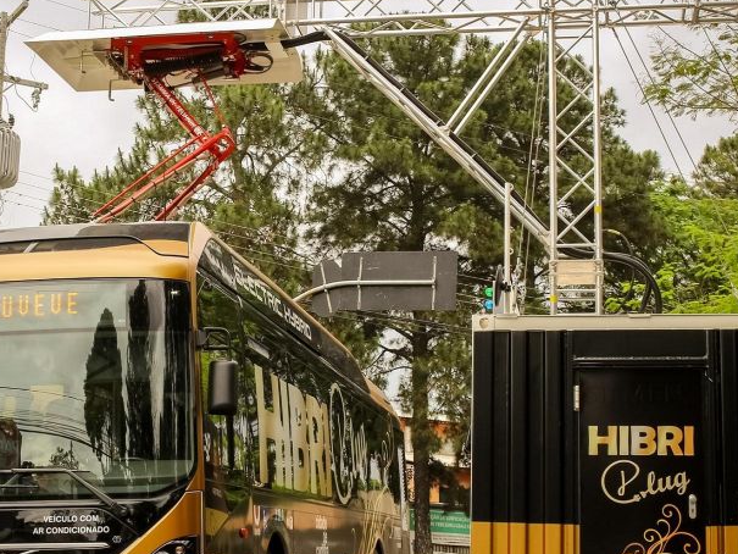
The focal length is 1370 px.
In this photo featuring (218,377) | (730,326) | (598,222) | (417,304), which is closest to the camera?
(218,377)

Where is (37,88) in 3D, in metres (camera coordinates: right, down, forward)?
(-8.13, -4.62, 33.32)

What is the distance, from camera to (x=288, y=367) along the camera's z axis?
41.6 feet

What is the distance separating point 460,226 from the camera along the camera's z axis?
118 feet

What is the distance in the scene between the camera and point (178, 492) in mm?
9197

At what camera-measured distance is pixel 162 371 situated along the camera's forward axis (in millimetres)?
9427

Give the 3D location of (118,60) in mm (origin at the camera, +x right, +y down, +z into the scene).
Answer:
(-3837, -3325, 20945)

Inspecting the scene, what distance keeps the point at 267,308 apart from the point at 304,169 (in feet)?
85.9

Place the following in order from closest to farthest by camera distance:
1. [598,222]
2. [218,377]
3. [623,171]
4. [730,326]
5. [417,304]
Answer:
[218,377]
[730,326]
[598,222]
[417,304]
[623,171]

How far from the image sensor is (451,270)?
2155cm

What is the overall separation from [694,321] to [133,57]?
12333 millimetres

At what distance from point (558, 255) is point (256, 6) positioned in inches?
240

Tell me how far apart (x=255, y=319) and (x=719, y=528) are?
160 inches

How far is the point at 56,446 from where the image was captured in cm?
925

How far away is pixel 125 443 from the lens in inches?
364

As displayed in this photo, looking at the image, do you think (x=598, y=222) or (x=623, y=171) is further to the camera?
(x=623, y=171)

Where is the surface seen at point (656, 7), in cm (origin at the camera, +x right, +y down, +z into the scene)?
(400, -375, 1943)

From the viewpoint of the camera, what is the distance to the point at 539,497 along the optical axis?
1074 cm

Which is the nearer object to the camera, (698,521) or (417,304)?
(698,521)

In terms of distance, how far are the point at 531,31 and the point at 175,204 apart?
644 centimetres

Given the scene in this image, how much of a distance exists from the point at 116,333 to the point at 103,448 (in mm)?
830

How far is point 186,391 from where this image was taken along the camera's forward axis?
30.9 feet

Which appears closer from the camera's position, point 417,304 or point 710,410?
point 710,410
